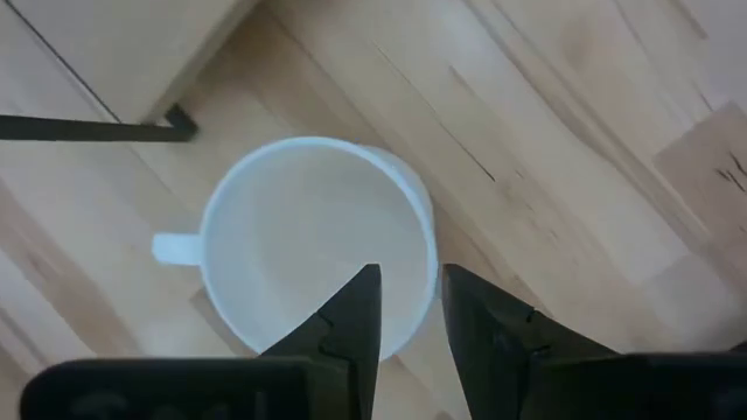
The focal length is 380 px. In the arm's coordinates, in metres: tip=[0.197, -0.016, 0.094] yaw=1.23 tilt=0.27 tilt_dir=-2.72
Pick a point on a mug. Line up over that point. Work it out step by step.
Mug: at (356, 226)
Where the gripper would land: (430, 214)
Error right in the picture ≈ -0.038 m
Error up in the picture ≈ -0.005 m
Picture right, in the arm's axes = (cos(yaw), sin(yaw)) = (cos(1.23), sin(1.23)) = (0.334, 0.942)
Picture up, in the arm's axes = (-sin(yaw), cos(yaw)) = (-0.942, 0.334)
Move = error right × picture right + error up × picture up = -0.038 × (0.334, 0.942) + (-0.005) × (-0.942, 0.334) = (-0.008, -0.037) m
New position = tip + move = (0.197, -0.016) + (-0.008, -0.037) = (0.189, -0.053) m
Length of the move = √((-0.008)² + (-0.037)²) = 0.038 m
Lined up before the move (within 0.02 m)? 0.038 ≥ 0.02, so no
